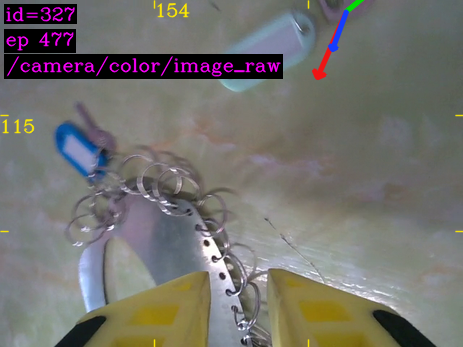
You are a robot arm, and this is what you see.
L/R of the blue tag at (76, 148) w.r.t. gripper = left
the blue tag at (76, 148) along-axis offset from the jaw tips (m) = 0.10
